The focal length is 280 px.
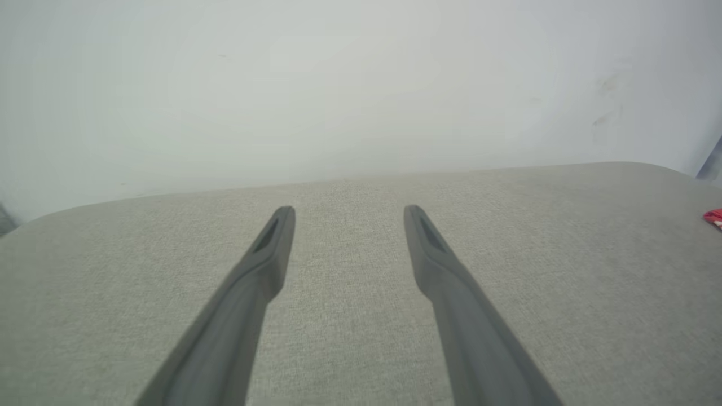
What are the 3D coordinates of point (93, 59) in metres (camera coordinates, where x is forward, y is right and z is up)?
(0.474, -0.478, 0.240)

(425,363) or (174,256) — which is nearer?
(425,363)

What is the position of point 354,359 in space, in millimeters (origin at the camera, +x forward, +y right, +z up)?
(188, -3, -115)

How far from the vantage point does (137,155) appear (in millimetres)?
572

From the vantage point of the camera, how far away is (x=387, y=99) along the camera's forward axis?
1.911 ft

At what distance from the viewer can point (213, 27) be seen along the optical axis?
0.480m

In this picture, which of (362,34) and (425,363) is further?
(362,34)

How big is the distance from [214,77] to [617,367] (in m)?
0.659

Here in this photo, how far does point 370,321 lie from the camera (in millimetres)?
213

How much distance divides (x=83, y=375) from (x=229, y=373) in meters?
0.214

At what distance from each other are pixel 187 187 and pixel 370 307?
1.862 ft

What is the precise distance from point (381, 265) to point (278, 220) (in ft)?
0.600

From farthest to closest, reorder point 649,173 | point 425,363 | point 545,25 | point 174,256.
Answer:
1. point 545,25
2. point 649,173
3. point 174,256
4. point 425,363

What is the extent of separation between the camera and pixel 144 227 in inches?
12.89

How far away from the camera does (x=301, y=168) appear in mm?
632

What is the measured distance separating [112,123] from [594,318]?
78.5 centimetres

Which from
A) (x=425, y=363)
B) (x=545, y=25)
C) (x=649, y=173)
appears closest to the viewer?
(x=425, y=363)

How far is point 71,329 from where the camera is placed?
0.204 m

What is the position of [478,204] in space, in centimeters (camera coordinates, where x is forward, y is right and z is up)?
(35.9, 15.4, -1.5)

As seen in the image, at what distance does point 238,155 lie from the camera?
59.9 cm

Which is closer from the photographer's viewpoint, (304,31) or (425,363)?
(425,363)

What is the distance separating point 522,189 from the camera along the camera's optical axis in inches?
15.57

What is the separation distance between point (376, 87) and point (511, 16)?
301mm
